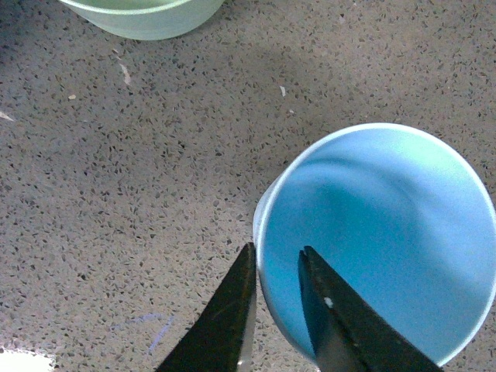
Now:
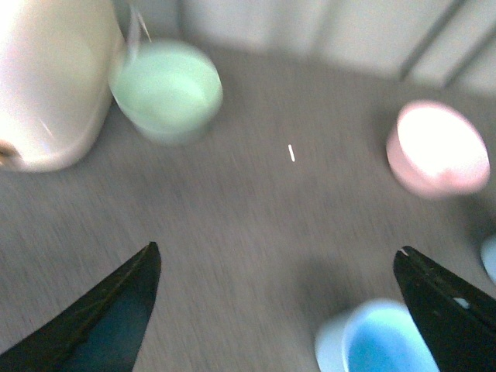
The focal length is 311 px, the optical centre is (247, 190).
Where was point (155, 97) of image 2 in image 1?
out of view
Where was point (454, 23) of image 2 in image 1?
out of view
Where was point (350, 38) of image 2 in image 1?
out of view
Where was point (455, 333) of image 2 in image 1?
on the gripper
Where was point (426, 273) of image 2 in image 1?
on the gripper
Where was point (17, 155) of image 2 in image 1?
out of view
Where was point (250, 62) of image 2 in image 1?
out of view
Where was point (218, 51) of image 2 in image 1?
out of view
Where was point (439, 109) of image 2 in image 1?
out of view
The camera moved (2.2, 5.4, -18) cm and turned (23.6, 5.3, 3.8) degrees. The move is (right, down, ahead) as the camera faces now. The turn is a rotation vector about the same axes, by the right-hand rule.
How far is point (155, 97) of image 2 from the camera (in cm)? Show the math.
Same point in image 1: out of view, so can't triangulate
Estimated depth ≈ 37.9 cm
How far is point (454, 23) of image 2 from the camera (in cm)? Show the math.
Same point in image 1: out of view, so can't triangulate
Estimated depth ≈ 41.2 cm
